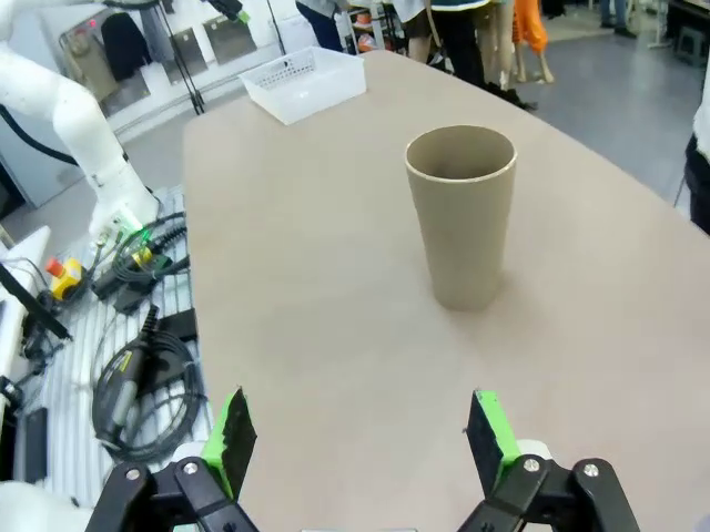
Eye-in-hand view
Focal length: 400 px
Prompt: What's the tan cup at [459, 165]'s width? Report lengths in centimeters. Round it.
Response: 7 cm.

Prompt: The basket at [304, 69] or the tan cup at [459, 165], which one's closer?
Response: The tan cup.

